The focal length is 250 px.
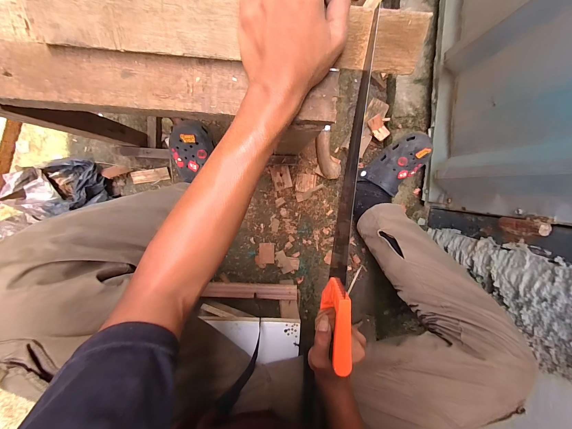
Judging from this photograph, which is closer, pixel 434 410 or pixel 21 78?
pixel 21 78

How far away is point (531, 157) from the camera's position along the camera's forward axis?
402mm

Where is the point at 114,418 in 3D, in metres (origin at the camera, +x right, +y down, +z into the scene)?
(-0.111, 0.132, 0.165)

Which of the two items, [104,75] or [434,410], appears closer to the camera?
[104,75]

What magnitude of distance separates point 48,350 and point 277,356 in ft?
1.35

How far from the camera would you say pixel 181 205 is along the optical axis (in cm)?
26.1

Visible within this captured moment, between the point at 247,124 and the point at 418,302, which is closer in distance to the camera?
the point at 247,124

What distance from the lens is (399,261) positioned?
0.53 metres

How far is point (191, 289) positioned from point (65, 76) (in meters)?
0.27

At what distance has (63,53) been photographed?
27.3 centimetres

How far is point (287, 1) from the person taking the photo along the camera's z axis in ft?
0.72

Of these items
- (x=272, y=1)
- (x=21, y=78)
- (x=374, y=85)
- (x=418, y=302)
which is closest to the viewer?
(x=272, y=1)

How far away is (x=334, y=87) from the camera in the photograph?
29.7 centimetres

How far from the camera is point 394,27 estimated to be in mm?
261

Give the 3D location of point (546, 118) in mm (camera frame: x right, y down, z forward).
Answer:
(388, -144, 380)

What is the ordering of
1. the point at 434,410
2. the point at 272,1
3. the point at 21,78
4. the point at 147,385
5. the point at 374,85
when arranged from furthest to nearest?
the point at 374,85, the point at 434,410, the point at 21,78, the point at 272,1, the point at 147,385

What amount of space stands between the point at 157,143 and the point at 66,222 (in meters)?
0.46

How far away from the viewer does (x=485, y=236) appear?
1.613ft

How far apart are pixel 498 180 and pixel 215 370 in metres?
0.57

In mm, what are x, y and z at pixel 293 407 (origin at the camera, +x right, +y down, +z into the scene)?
(13, 331, 438)

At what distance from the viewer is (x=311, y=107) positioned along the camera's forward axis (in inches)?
11.77

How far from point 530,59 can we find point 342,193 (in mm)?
451

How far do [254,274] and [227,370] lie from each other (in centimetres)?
36.1
